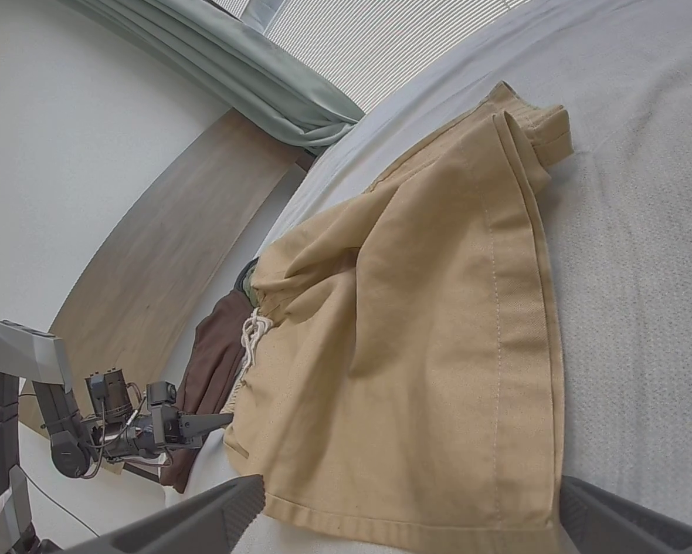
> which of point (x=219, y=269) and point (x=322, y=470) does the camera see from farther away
point (x=219, y=269)
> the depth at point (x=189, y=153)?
45.8 inches
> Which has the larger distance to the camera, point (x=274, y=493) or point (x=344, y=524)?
point (x=274, y=493)
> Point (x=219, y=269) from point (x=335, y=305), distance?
39.4 inches
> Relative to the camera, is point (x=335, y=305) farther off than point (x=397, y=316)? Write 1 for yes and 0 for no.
1
